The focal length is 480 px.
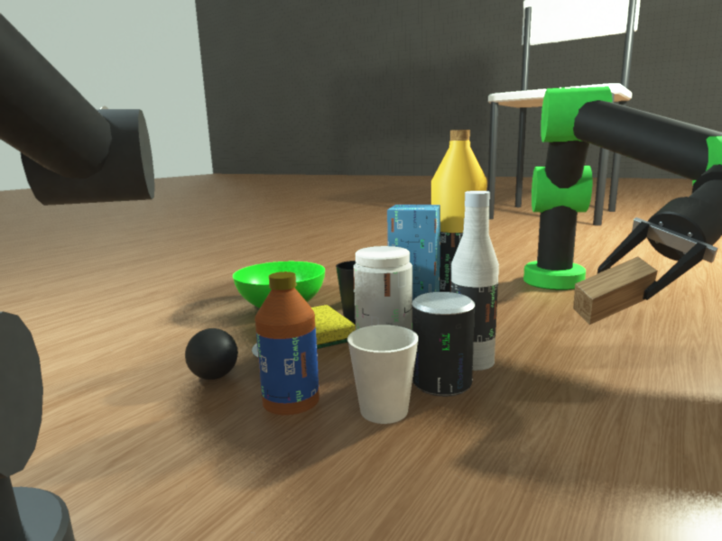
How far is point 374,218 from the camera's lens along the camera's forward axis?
1.971 meters

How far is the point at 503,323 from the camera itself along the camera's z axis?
0.800 metres

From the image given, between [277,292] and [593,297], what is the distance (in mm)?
344

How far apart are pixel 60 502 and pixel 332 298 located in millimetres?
627

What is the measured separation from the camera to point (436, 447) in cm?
47.8

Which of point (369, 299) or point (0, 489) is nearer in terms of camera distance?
point (0, 489)

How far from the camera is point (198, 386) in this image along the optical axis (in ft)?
2.023

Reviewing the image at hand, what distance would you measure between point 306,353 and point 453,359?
17.0 centimetres

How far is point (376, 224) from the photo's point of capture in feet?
6.022

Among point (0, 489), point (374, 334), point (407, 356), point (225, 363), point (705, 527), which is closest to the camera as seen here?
point (0, 489)

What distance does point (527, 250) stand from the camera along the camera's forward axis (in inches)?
52.16

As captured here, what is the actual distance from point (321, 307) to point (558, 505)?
496 mm

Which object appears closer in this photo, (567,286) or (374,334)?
(374,334)

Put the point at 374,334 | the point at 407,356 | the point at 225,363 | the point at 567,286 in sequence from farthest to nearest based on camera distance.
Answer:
the point at 567,286
the point at 225,363
the point at 374,334
the point at 407,356

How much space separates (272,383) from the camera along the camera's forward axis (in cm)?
53.8

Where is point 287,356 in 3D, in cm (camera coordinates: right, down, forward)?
(-8.0, 9.4, 52.6)

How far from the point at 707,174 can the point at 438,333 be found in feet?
1.348

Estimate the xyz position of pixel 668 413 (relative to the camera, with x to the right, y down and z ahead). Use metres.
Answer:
(0.335, 0.156, 0.526)

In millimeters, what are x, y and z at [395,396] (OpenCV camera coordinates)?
(37, 134, 511)

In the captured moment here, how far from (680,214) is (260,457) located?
54.1 cm

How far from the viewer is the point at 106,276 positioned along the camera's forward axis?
1.178m

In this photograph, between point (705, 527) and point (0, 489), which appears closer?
point (0, 489)

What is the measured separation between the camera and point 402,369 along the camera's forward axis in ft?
1.648
